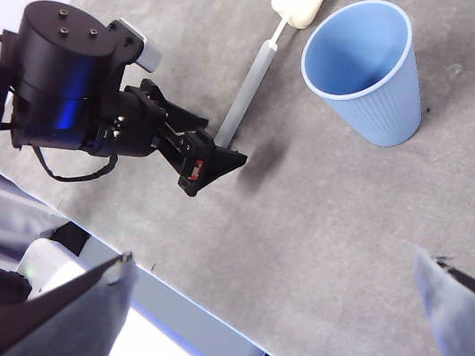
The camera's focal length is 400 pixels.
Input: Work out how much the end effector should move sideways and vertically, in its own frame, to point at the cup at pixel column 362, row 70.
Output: 75 mm right, 36 mm up
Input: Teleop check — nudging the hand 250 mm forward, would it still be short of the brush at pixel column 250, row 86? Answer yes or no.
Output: yes
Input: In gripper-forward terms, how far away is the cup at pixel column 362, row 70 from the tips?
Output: roughly 261 mm
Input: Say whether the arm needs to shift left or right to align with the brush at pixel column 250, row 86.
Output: left
